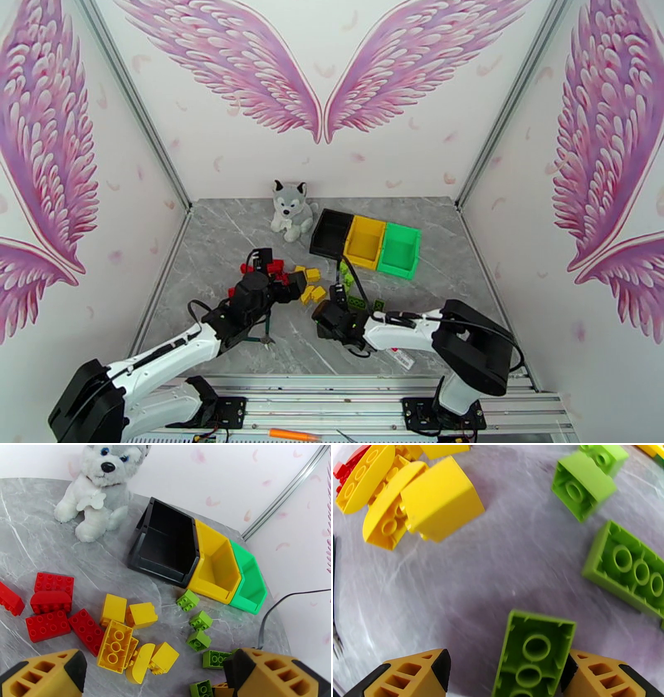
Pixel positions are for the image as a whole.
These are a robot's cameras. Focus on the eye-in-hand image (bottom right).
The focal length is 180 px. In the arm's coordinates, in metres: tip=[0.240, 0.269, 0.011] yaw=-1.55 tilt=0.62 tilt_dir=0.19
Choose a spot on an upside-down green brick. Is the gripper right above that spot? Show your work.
Upside-down green brick: pixel (533, 656)
Where the gripper would land: (506, 659)
Offset right in the picture ≈ 0.015 m
Offset up in the picture ≈ 0.007 m
Picture right, in the arm's axes = (cos(yaw), sin(yaw)) = (cos(-1.55), sin(-1.55)) = (0.021, -1.000)
Picture up, in the arm's axes = (-sin(yaw), cos(yaw)) = (1.000, 0.021)
Move = offset right × picture right + offset up × picture up = 0.015 × (0.021, -1.000) + 0.007 × (1.000, 0.021) = (0.007, -0.015) m
Target = tip + move = (0.240, 0.269) + (0.007, -0.015) = (0.247, 0.254) m
Distance to move = √(0.007² + (-0.015)²) = 0.017 m
Lined up (within 0.02 m)? 0.017 < 0.02, so yes
